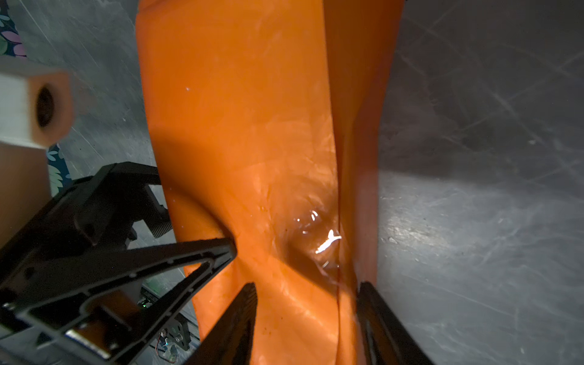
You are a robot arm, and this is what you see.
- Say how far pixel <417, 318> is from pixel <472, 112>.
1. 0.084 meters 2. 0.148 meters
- 2. 0.148 meters
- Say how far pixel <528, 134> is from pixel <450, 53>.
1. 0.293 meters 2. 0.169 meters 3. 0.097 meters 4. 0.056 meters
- 4. 0.056 meters
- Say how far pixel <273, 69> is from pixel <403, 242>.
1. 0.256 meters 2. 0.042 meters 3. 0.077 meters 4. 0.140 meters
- 4. 0.140 meters
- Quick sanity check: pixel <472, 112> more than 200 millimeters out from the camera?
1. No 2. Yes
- 1. No
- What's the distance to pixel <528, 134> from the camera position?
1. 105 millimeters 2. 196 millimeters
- 1. 105 millimeters
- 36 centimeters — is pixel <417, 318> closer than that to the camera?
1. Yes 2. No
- 1. Yes
